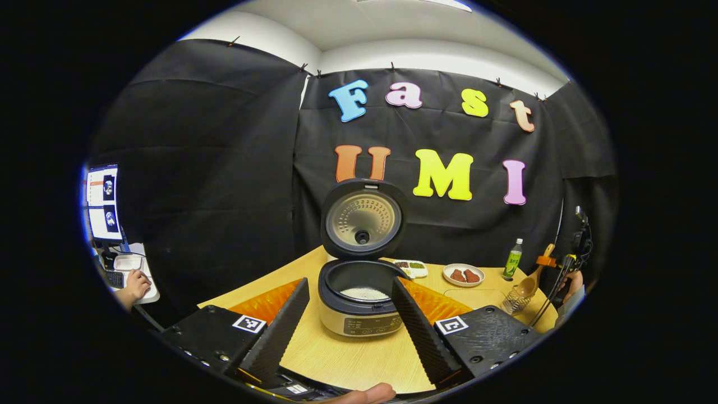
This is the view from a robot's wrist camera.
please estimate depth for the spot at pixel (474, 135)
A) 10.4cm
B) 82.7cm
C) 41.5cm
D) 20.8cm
B
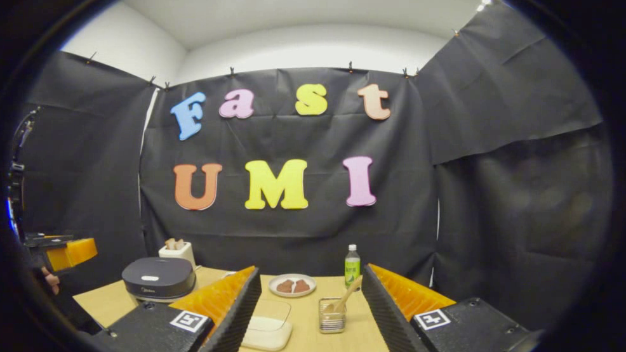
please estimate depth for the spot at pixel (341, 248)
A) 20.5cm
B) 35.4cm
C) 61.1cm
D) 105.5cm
D
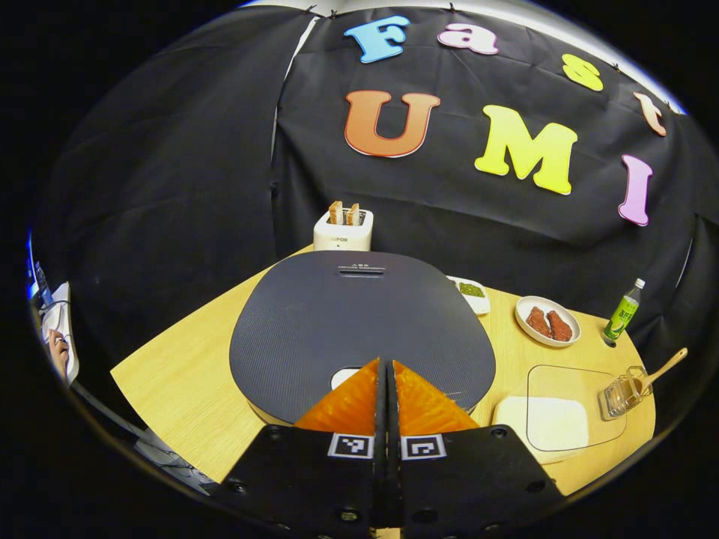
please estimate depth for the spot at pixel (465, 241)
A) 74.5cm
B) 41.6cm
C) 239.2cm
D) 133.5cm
A
